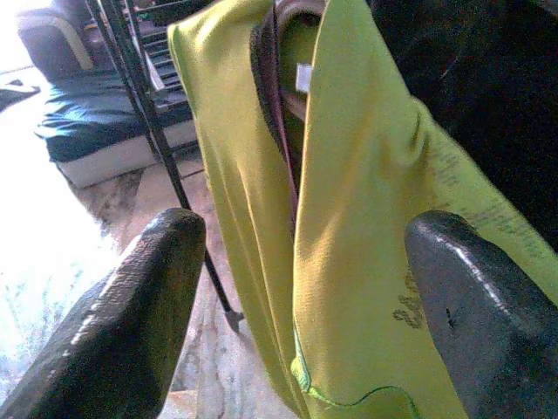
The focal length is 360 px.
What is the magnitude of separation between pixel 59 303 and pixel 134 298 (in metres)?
1.046

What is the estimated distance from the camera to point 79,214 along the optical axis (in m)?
1.143

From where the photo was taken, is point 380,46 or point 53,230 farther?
point 53,230

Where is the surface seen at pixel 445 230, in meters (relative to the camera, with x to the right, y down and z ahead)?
(0.039, 0.006, 0.085)

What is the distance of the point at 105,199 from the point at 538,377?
4.250ft

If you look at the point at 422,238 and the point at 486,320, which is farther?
the point at 422,238

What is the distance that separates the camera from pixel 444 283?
0.258 feet

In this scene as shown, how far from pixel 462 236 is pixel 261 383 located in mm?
776

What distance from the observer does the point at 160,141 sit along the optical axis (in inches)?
26.46

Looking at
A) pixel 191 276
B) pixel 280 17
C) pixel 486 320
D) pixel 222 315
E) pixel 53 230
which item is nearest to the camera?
pixel 486 320

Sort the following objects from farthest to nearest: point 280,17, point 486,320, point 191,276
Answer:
point 280,17
point 191,276
point 486,320

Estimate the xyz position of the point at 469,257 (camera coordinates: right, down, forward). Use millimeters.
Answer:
(38, 10, 72)

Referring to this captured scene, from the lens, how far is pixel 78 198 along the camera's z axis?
47.33 inches

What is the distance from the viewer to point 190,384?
76.3cm

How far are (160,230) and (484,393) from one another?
72 mm

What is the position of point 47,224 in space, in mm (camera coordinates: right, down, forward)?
(-739, 57, 1122)

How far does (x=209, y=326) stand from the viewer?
850 mm

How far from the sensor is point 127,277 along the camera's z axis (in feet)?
0.211

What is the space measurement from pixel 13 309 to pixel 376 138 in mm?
1111

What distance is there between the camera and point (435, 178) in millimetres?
124

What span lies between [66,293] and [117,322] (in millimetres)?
1053

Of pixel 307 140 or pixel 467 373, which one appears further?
pixel 307 140

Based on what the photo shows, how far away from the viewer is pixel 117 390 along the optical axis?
5.7cm
